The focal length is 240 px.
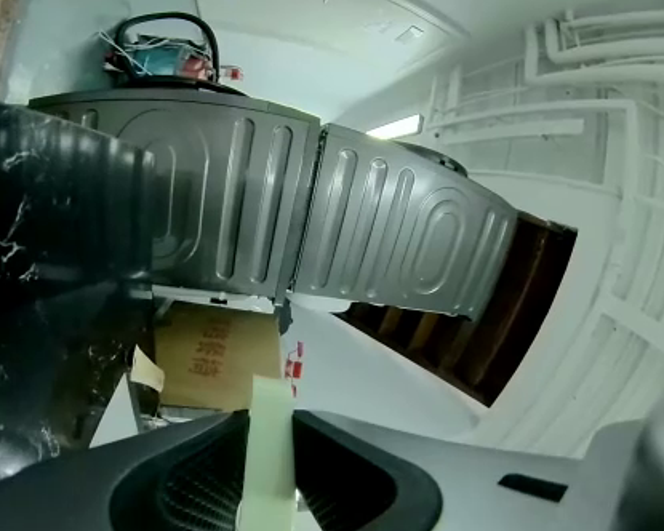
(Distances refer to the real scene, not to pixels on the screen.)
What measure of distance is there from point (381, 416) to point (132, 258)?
1.666 metres

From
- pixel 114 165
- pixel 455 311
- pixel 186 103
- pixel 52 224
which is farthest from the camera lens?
pixel 455 311

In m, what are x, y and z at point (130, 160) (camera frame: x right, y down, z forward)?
(-0.217, -0.129, 0.206)

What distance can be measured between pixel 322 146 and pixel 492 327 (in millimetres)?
1736

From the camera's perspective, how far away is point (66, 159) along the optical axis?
10.2cm

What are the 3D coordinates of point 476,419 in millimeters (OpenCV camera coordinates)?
(1190, 1135, 1619)

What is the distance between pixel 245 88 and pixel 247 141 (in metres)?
3.509

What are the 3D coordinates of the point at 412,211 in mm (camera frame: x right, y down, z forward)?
(252, -168, 776)

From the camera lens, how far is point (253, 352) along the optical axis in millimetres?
749

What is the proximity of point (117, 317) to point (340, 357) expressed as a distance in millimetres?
1938

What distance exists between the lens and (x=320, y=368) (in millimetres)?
1750

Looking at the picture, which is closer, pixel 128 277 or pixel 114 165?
pixel 114 165

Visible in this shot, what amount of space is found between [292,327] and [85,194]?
2.201 metres

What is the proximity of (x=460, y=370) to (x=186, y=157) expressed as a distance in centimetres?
220.2

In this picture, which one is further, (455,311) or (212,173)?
(455,311)

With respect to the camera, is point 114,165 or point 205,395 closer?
point 114,165

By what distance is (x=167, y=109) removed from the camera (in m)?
0.468

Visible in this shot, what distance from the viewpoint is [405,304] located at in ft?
2.905

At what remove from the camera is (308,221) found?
672mm

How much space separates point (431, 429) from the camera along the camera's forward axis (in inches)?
56.42

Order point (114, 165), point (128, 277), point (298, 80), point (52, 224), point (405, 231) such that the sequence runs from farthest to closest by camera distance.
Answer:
point (298, 80) > point (405, 231) > point (128, 277) > point (114, 165) > point (52, 224)

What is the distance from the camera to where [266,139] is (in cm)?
57.6

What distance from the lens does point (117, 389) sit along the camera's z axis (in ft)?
0.740
